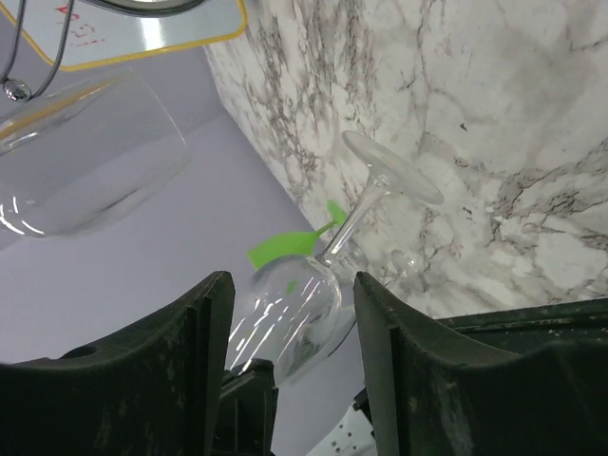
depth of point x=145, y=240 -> ~0.950 m
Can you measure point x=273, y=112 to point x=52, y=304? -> ~0.739 m
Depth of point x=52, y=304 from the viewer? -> ~0.904 m
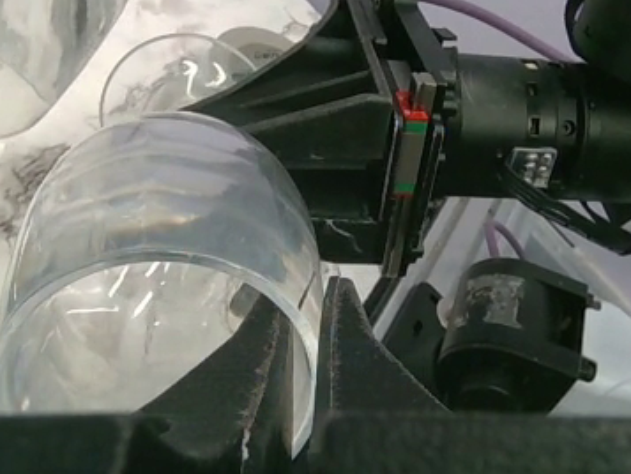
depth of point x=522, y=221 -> ~0.663 m
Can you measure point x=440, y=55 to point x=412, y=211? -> ~0.053 m
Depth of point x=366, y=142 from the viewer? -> ~0.211 m
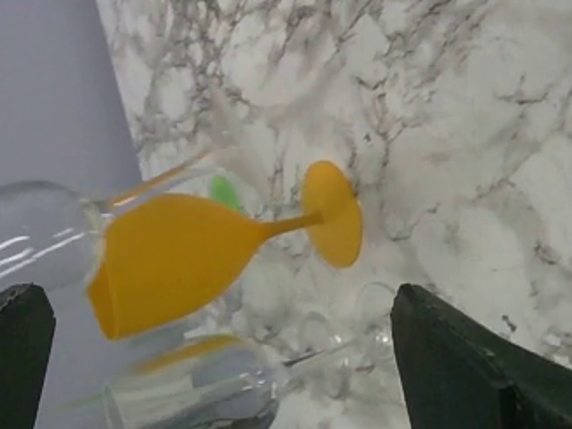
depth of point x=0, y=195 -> ~0.327 m
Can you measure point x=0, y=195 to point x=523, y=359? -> ~0.287 m
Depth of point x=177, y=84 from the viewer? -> ~0.690 m
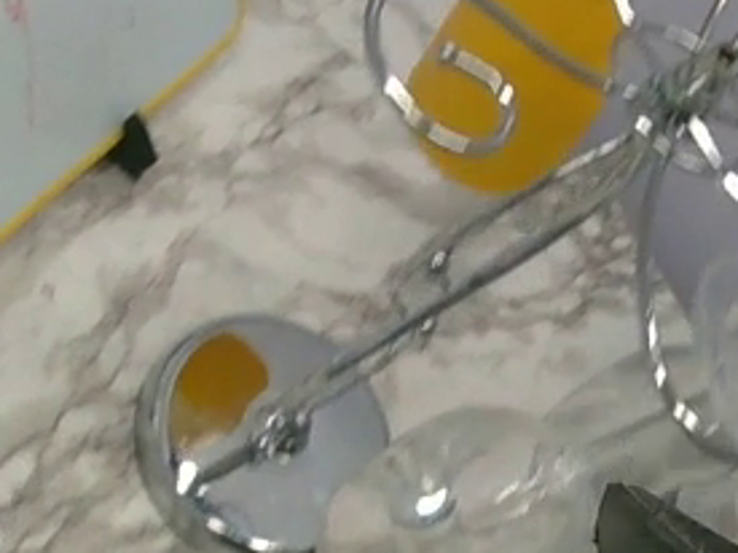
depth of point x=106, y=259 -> ~0.583 m
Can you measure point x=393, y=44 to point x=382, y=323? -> ~0.238 m
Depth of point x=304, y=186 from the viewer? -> ~0.682 m
